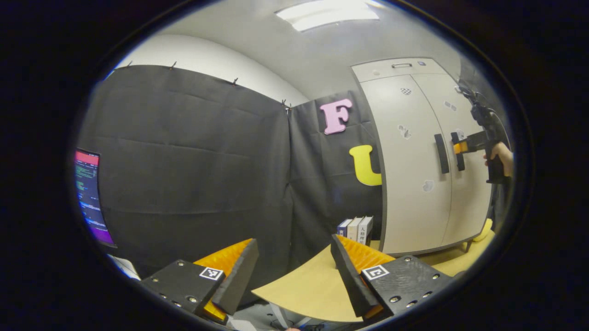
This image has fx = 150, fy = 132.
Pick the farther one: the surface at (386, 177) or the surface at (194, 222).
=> the surface at (194, 222)
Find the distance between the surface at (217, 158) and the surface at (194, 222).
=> about 42.2 cm
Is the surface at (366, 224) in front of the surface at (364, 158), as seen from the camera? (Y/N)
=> Y
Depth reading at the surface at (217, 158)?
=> about 74.5 cm
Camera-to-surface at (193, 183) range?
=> about 61.0 cm
